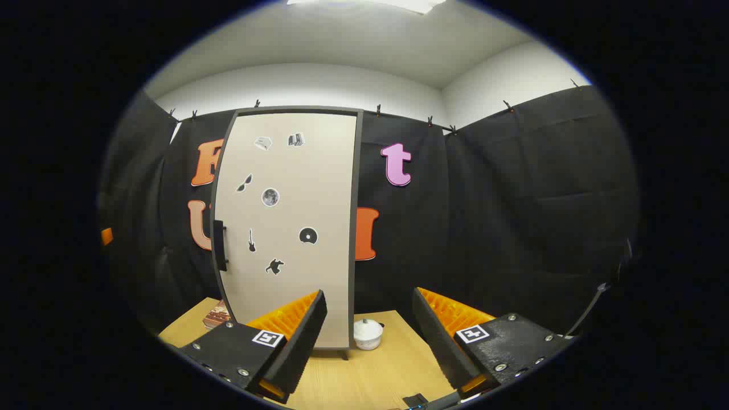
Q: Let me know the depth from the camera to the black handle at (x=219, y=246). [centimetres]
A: Looks like 34.1 cm.
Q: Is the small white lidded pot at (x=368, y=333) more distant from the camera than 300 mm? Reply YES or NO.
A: YES
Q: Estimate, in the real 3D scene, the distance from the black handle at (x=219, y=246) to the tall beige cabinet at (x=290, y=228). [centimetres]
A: 20.8 cm or so.
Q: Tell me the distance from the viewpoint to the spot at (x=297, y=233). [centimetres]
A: Approximately 42.2 cm.
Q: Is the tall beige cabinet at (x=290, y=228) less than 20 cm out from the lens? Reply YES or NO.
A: NO
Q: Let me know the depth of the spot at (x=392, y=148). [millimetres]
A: The depth is 1010 mm.
